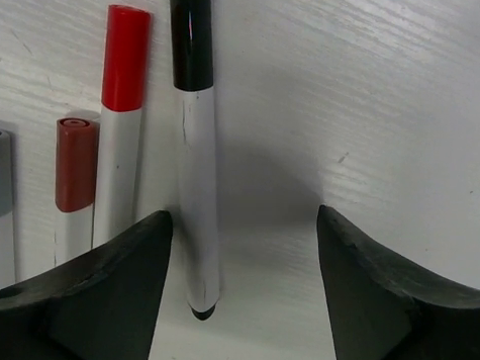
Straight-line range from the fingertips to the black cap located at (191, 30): 68mm.
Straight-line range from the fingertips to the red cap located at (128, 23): 76mm.
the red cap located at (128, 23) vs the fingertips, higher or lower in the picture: Higher.
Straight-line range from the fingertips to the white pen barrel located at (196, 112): 43mm.
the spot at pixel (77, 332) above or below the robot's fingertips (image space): Below.
